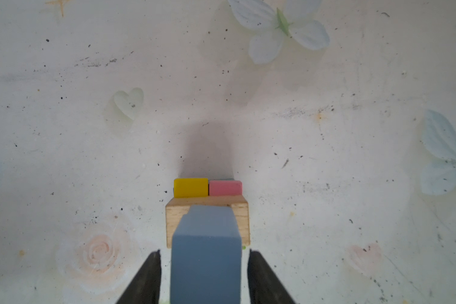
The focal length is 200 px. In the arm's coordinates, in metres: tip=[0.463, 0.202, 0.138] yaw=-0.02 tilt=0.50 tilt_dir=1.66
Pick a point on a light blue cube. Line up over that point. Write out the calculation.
Light blue cube: pixel (207, 240)
Where the gripper would land: (202, 263)
Offset right in the picture ≈ 0.002 m
Offset up in the picture ≈ 0.013 m
Picture right, in the arm's axes = (cos(yaw), sin(yaw)) = (cos(-0.02), sin(-0.02)) = (1.000, -0.020)
Picture up, in the arm's axes = (-sin(yaw), cos(yaw)) = (0.020, 1.000)
Move = offset right × picture right + offset up × picture up = 0.002 × (1.000, -0.020) + 0.013 × (0.020, 1.000) = (0.002, 0.013) m
Target = tip + move = (0.463, 0.202) + (0.002, 0.013) = (0.465, 0.215) m
Length of the move = √(0.002² + 0.013²) = 0.013 m
Lined up to begin with (within 0.02 m)? 0.013 < 0.02, so yes
